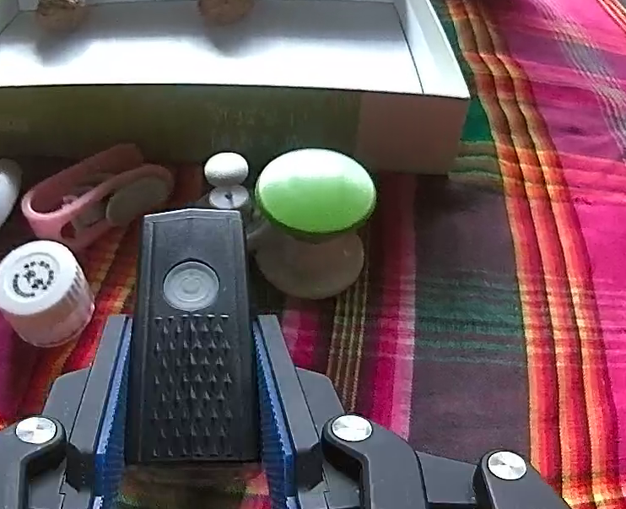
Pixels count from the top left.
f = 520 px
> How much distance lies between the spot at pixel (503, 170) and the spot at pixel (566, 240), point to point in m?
0.038 meters.
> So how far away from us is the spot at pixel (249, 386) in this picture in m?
0.103 meters.
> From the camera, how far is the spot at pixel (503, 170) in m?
0.195 meters.
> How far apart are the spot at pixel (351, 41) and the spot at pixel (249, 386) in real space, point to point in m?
0.197 meters.
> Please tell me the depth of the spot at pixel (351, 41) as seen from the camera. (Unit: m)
0.245 meters.
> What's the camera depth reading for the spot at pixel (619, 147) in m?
0.211 meters.
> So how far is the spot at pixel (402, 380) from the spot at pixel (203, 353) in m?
0.061 meters.
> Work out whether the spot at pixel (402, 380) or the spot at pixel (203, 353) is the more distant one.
The spot at pixel (402, 380).
